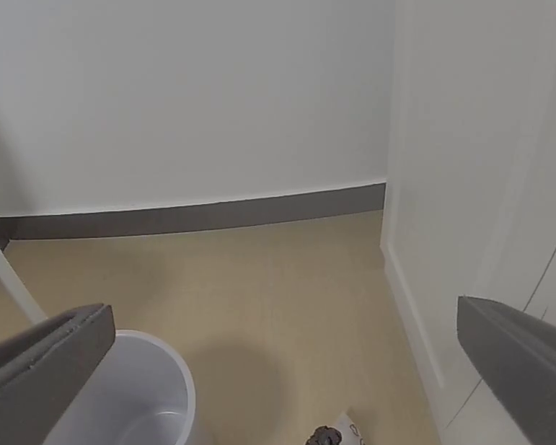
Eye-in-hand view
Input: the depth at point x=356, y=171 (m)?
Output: It's about 0.933 m away.
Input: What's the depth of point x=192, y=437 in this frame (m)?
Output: That's 0.439 m.
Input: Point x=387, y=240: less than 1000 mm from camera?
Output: yes
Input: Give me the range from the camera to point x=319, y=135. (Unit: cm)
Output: Close to 85.3 cm.
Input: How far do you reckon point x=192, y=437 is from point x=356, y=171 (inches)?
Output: They're about 27.5 in apart.
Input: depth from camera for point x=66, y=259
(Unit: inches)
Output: I'd estimate 38.6 in.
